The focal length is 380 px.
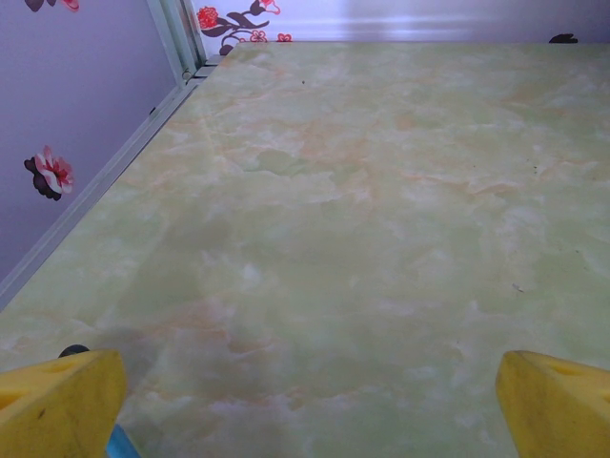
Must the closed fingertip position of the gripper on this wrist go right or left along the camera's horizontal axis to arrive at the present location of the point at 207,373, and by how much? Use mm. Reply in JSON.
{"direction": "left", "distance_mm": 46}

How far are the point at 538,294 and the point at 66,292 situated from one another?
9.93 inches

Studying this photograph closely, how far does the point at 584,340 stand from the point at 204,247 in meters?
0.197

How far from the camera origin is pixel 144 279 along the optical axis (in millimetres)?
213

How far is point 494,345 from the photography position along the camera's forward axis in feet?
0.547

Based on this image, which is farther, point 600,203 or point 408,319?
point 600,203

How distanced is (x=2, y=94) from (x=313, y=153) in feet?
0.750

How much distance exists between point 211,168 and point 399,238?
0.483 feet

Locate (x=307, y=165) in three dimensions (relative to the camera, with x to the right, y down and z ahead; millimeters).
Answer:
(2, -45, 268)

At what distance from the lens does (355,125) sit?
0.296 metres

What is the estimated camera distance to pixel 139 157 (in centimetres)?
29.6

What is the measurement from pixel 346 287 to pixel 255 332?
5.1 cm

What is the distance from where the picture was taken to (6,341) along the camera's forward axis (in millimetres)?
194

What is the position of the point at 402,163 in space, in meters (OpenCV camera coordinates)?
(0.068, -0.045, 0.259)

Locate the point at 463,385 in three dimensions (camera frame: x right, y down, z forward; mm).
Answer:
(67, 66, 157)

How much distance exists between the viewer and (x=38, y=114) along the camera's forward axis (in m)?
0.295

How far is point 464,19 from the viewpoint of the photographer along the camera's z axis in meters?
0.371

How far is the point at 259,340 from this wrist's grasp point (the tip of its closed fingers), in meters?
0.091

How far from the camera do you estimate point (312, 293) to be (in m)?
0.195

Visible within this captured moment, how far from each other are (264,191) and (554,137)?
0.207 metres

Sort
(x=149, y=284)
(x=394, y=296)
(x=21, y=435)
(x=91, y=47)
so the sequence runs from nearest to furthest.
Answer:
(x=21, y=435)
(x=394, y=296)
(x=149, y=284)
(x=91, y=47)

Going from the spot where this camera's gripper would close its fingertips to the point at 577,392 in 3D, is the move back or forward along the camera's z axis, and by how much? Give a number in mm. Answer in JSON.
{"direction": "back", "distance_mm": 27}

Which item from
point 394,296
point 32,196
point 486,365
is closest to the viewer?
point 486,365

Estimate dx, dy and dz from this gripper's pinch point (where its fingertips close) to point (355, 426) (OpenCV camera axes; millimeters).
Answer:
(20, 50, 55)

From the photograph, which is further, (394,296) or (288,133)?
(288,133)

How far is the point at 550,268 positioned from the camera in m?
0.190

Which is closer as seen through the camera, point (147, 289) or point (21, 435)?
point (21, 435)
